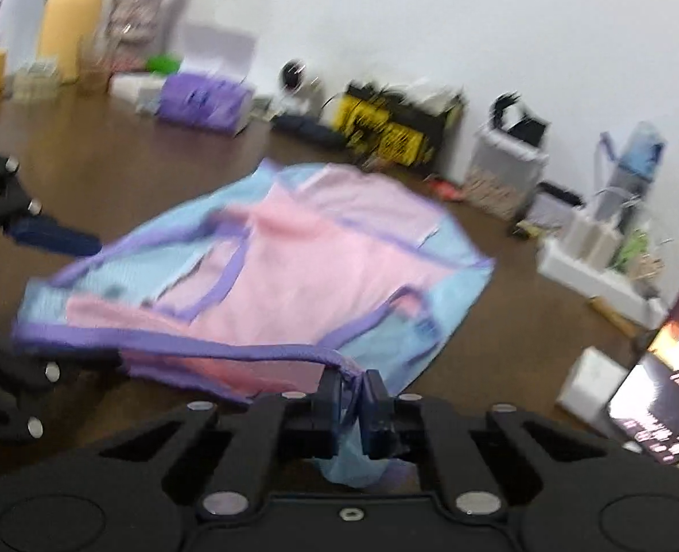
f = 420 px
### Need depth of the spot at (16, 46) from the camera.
Looks like 124.1 cm.

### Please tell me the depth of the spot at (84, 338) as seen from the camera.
Somewhere near 17.7 cm.

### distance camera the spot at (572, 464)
Around 6.0 cm.

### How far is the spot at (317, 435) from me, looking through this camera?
Roughly 9.1 cm.

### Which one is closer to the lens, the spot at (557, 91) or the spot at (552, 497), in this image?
The spot at (552, 497), I think.

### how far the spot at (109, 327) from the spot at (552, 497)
~20.3 cm

